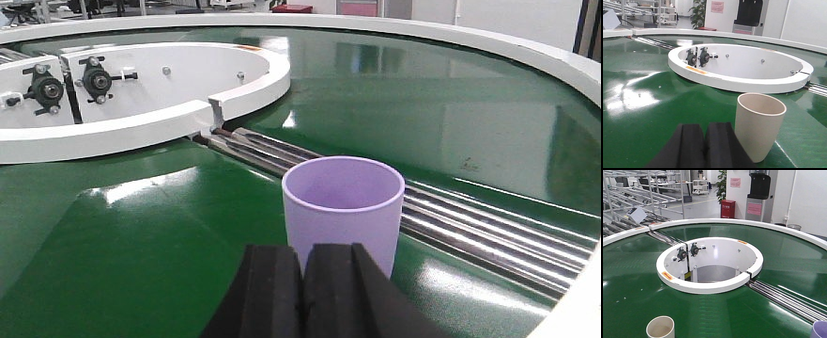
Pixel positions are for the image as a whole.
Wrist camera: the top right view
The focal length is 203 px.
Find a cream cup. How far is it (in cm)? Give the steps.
Location: (759, 126)
Endpoints: (735, 119), (777, 134)
Apparent span = sqrt((777 - 735)**2 + (134 - 119)**2) = 45 px
Actual span ~ 6.9 cm
Depth = focal length * actual span / apparent span = 203 * 6.9 / 45 = 31.1 cm
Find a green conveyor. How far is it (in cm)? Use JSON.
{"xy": [638, 100], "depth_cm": 50.9}
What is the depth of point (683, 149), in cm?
9.7
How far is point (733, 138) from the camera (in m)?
0.10
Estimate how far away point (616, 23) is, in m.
1.62
